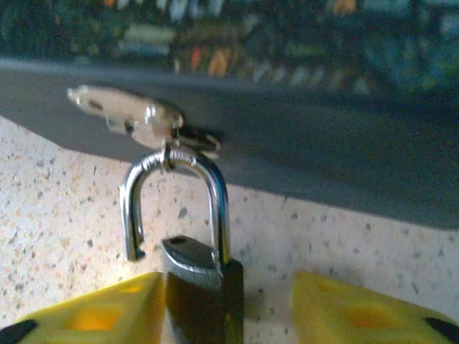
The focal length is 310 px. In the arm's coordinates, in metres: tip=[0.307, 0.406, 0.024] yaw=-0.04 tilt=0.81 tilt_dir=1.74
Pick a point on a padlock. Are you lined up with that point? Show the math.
Padlock: pixel (203, 302)
Where the gripper would land if it went straight down: (228, 287)
Error right in the image ≈ -0.004 m
Error up in the image ≈ -0.004 m
Image right, in the arm's axes = (cos(yaw), sin(yaw)) = (cos(-0.04), sin(-0.04)) = (0.999, -0.040)
Image up, in the arm's axes = (-sin(yaw), cos(yaw)) = (0.040, 0.999)
Move = error right × image right + error up × image up = -0.004 × (0.999, -0.040) + (-0.004) × (0.040, 0.999) = (-0.004, -0.004) m
Goal = tip + move = (0.307, 0.406) + (-0.004, -0.004) = (0.303, 0.402) m
Distance to move = √((-0.004)² + (-0.004)²) = 0.006 m
Lined up (within 0.02 m)? 0.006 < 0.02, so yes
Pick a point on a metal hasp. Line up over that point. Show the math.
Metal hasp: pixel (128, 114)
Where the gripper would land if it went straight down: (228, 287)
Error right in the image ≈ -0.011 m
Error up in the image ≈ 0.036 m
Image right, in the arm's axes = (cos(yaw), sin(yaw)) = (cos(-0.04), sin(-0.04)) = (0.999, -0.040)
Image up, in the arm's axes = (-sin(yaw), cos(yaw)) = (0.040, 0.999)
Move = error right × image right + error up × image up = -0.011 × (0.999, -0.040) + 0.036 × (0.040, 0.999) = (-0.010, 0.036) m
Goal = tip + move = (0.307, 0.406) + (-0.010, 0.036) = (0.297, 0.442) m
Distance to move = √((-0.010)² + 0.036²) = 0.037 m
Lined up before moving (within 0.02 m)? 0.037 ≥ 0.02, so no
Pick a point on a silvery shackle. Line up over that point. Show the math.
Silvery shackle: pixel (171, 194)
Where the gripper would land if it went straight down: (228, 287)
Error right in the image ≈ -0.023 m
Error up in the image ≈ 0.033 m
Image right, in the arm's axes = (cos(yaw), sin(yaw)) = (cos(-0.04), sin(-0.04)) = (0.999, -0.040)
Image up, in the arm's axes = (-sin(yaw), cos(yaw)) = (0.040, 0.999)
Move = error right × image right + error up × image up = -0.023 × (0.999, -0.040) + 0.033 × (0.040, 0.999) = (-0.022, 0.034) m
Goal = tip + move = (0.307, 0.406) + (-0.022, 0.034) = (0.285, 0.440) m
Distance to move = √((-0.022)² + 0.034²) = 0.040 m
Lined up before moving (within 0.02 m)? 0.040 ≥ 0.02, so no
